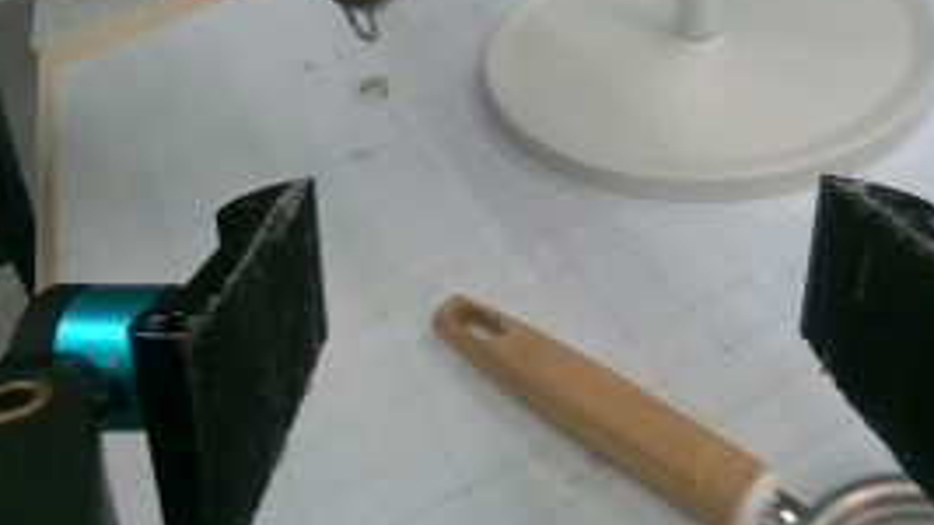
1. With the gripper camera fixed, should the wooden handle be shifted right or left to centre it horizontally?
Left
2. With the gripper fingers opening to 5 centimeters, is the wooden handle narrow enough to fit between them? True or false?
True
